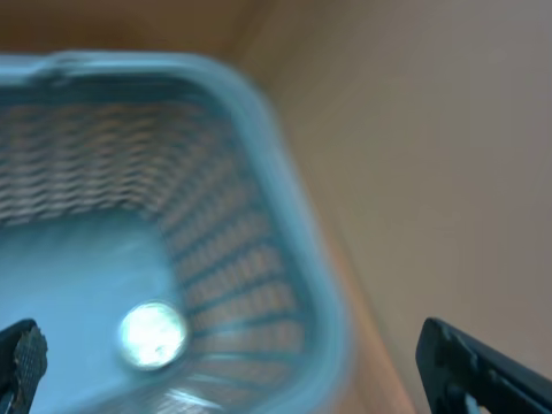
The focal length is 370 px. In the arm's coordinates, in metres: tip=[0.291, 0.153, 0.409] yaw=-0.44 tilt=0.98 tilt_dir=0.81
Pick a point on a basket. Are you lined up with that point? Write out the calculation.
Basket: pixel (82, 190)
Going straight down, the gripper lands at: (78, 373)
Gap right in the image ~ -0.035 m
Gap up in the image ~ 0.192 m
Image right, in the arm's axes = (cos(yaw), sin(yaw)) = (cos(-0.44), sin(-0.44)) = (0.905, -0.426)
Image up, in the arm's axes = (-sin(yaw), cos(yaw)) = (0.426, 0.905)
Move = gap right * image right + gap up * image up = -0.035 * (0.905, -0.426) + 0.192 * (0.426, 0.905) = (0.050, 0.189) m
Target = tip + move = (0.291, 0.153) + (0.050, 0.189) = (0.341, 0.342) m
Length of the move = sqrt(0.050**2 + 0.189**2) = 0.196 m
Lined up (within 0.02 m)? 0.196 >= 0.02, so no
